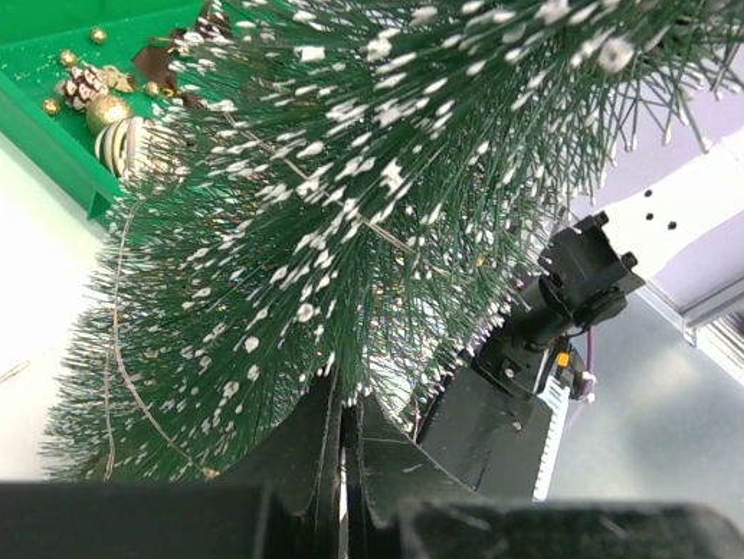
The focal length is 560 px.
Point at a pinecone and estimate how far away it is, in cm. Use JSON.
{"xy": [87, 82], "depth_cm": 46.2}
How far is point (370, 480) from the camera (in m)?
0.078
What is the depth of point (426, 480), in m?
0.079
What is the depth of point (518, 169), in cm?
11.5
